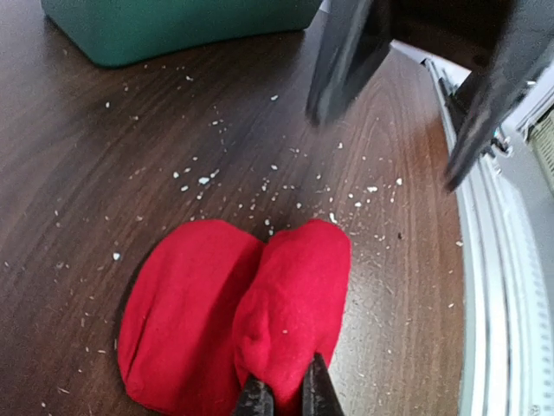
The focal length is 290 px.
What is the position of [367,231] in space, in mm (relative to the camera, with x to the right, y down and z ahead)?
(50, 9, 171)

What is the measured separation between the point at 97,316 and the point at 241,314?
0.210 ft

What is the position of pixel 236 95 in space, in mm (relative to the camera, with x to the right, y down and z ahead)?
(-36, -89, 202)

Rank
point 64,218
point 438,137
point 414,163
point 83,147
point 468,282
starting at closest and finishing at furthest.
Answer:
point 64,218, point 83,147, point 468,282, point 414,163, point 438,137

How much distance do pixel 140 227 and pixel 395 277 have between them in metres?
0.139

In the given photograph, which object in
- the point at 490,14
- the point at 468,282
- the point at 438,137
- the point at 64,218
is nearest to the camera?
the point at 490,14

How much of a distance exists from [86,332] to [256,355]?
75 mm

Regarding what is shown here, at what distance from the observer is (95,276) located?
10.6 cm

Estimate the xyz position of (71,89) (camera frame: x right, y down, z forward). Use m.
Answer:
(-0.151, -0.090, 0.155)

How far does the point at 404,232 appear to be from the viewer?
181mm

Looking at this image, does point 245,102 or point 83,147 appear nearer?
point 83,147

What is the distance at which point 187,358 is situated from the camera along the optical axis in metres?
0.090

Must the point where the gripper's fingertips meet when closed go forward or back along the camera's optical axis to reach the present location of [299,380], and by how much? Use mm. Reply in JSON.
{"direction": "back", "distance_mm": 23}

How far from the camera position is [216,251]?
116 millimetres

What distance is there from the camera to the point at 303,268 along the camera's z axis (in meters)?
0.096

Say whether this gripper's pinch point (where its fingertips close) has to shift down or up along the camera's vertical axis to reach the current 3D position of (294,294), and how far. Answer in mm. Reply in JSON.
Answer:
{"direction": "up", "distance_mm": 28}

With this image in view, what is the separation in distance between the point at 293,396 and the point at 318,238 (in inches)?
2.23

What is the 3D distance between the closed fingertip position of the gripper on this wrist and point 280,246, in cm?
4.3

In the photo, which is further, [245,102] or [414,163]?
[414,163]

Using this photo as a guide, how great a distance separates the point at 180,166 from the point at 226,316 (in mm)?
88

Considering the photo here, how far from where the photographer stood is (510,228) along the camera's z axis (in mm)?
238

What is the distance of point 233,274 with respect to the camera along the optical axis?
4.47 inches

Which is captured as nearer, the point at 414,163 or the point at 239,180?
the point at 239,180

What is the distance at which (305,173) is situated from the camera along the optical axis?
0.180 m

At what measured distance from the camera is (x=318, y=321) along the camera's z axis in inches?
3.49

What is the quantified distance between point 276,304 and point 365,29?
11.3 centimetres

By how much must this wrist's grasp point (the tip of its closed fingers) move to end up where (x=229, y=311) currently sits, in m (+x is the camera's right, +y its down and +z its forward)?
(-0.022, -0.016, 0.011)
